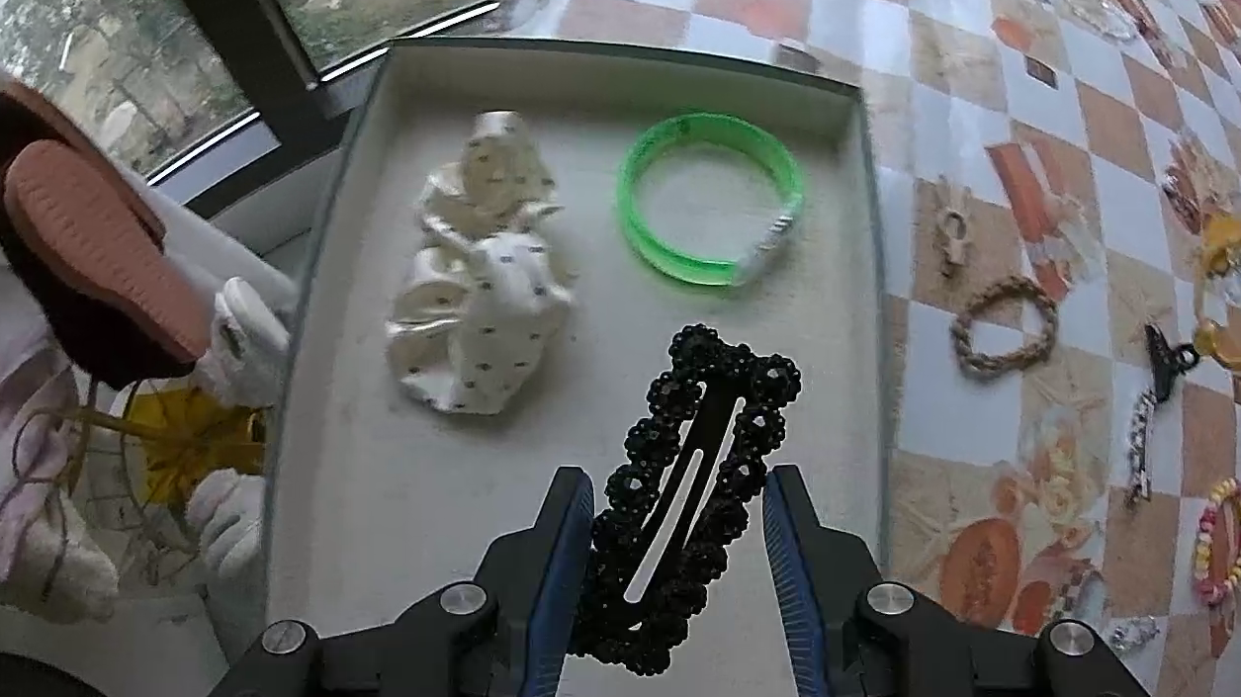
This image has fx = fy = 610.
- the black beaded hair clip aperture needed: 0.029 meters.
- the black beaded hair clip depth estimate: 0.122 meters.
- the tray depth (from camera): 0.203 meters.
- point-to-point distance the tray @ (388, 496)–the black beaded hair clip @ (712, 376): 0.150 meters.
